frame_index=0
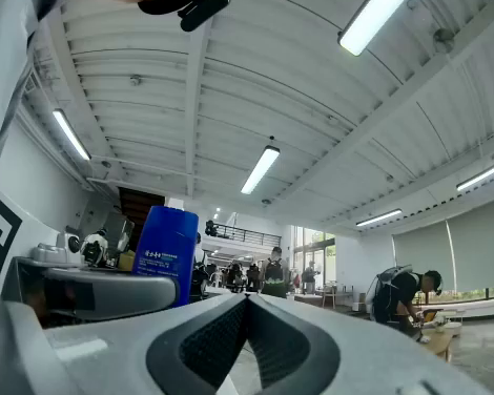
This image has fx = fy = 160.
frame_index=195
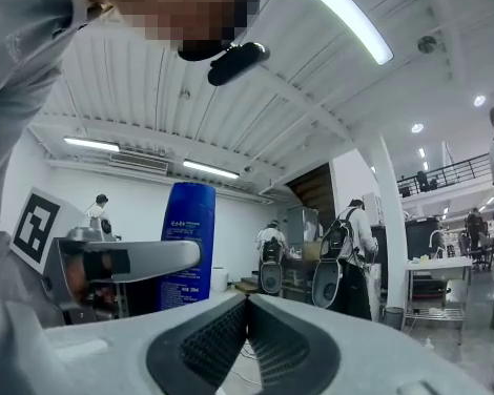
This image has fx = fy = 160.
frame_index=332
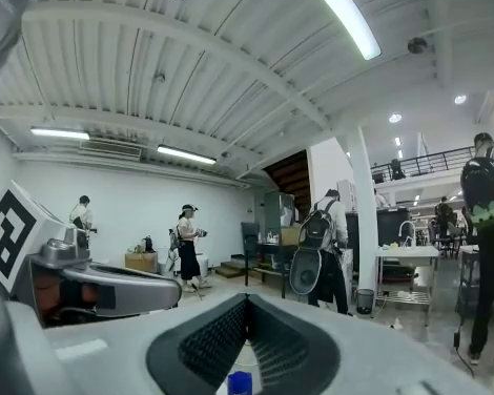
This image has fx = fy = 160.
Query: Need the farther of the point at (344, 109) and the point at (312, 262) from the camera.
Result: The point at (344, 109).
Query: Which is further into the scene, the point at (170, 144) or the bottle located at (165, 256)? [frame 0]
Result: The point at (170, 144).
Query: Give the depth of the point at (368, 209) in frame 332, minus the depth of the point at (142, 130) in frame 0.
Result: -0.33 meters.
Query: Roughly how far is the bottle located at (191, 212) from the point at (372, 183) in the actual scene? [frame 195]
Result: 4.89 meters.
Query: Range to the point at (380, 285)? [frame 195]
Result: 1.38 meters.
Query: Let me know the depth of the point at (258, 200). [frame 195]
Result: 4.69 meters.
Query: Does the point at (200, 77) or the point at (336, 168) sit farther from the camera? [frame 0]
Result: The point at (336, 168).
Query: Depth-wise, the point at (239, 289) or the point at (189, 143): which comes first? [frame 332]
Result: The point at (239, 289).
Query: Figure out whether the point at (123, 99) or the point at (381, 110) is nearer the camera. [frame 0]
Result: The point at (381, 110).
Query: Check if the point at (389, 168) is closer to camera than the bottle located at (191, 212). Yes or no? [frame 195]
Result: No.
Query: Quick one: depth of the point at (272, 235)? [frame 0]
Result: 5.26 meters.
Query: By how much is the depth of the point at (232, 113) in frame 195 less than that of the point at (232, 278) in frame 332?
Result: 1.03 meters.
